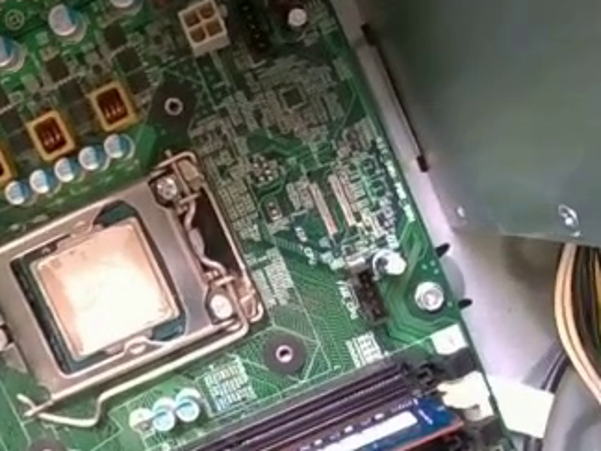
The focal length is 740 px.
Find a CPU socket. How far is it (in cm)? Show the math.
Pixel: (125, 290)
Edge pixels: (12, 353), (232, 237)
Size in the image = sqrt((232 - 12)^2 + (353 - 237)^2) = 249 px
Physical size ≈ 6.9 cm
Distance = focal length * physical size / size in the image = 740 * 6.9 / 249 = 20.5 cm
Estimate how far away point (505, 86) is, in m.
0.140
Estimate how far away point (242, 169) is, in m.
0.201
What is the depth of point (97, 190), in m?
0.200
